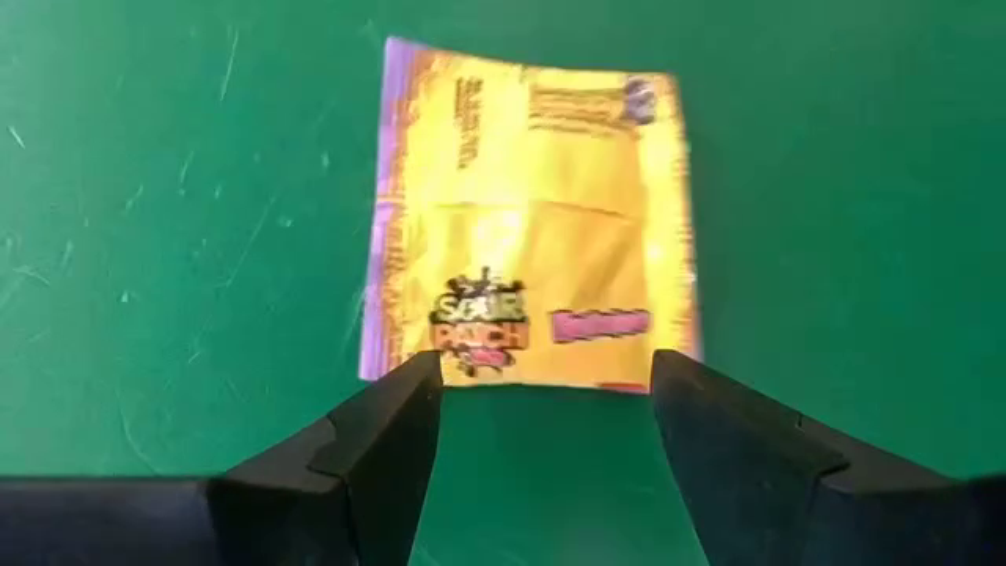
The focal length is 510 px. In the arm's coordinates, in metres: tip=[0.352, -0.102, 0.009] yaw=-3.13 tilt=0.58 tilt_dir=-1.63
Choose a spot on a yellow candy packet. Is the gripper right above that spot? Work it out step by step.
Yellow candy packet: pixel (532, 266)
Where the gripper would land: (548, 378)
Gap right in the picture ≈ -0.004 m
Gap up in the picture ≈ 0.026 m
Picture right, in the arm's axes = (cos(yaw), sin(yaw)) = (cos(-3.13), sin(-3.13)) = (-1.000, -0.012)
Picture up, in the arm's axes = (-sin(yaw), cos(yaw)) = (0.012, -1.000)
Move = gap right · picture right + gap up · picture up = -0.004 · (-1.000, -0.012) + 0.026 · (0.012, -1.000) = (0.004, -0.026) m
Goal = tip + move = (0.352, -0.102) + (0.004, -0.026) = (0.356, -0.128) m
Distance to move = √(0.004² + (-0.026)²) = 0.026 m
Lined up (within 0.02 m)? 0.026 ≥ 0.02, so no
